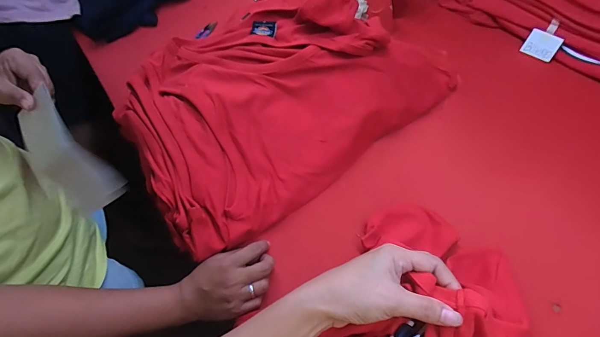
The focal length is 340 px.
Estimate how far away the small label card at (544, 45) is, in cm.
61.2
